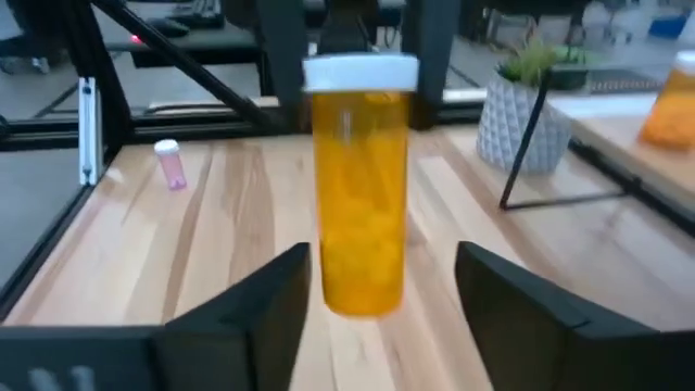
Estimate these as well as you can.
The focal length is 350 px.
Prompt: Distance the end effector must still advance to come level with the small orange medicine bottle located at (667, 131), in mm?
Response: 187 millimeters from the fingertips.

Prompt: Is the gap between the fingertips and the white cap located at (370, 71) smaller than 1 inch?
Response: No

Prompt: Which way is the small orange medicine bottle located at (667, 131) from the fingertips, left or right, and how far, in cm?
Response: 24.3 centimeters right, more or less.

